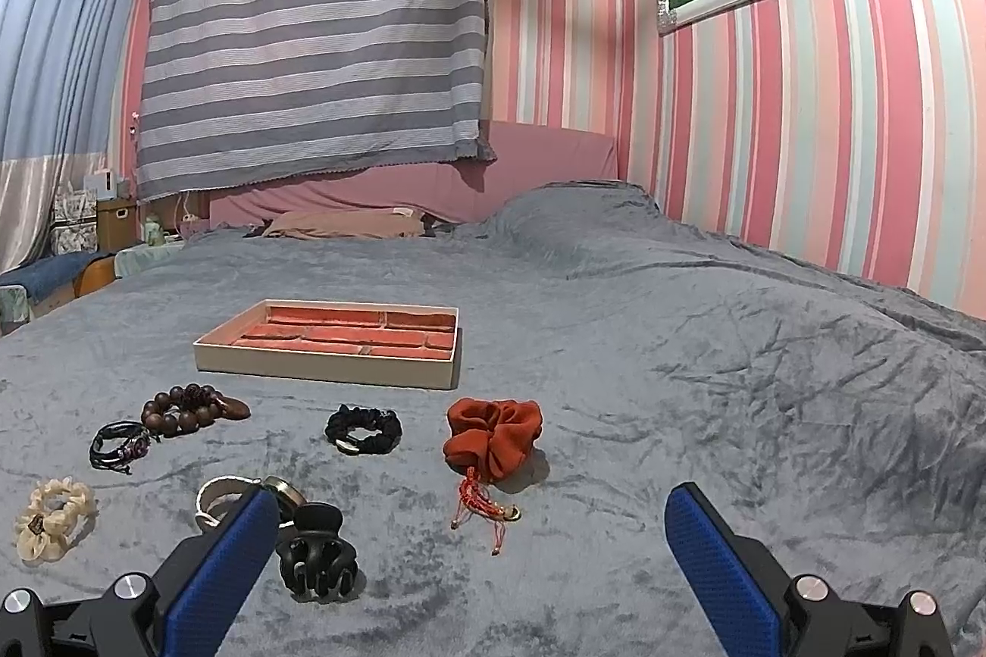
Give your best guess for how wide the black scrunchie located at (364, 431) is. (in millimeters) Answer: 69 millimeters
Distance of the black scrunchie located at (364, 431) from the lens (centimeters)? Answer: 43 centimeters
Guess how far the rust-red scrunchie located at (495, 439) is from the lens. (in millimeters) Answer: 359 millimeters
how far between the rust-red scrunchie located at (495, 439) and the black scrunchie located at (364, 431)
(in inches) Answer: 5 inches
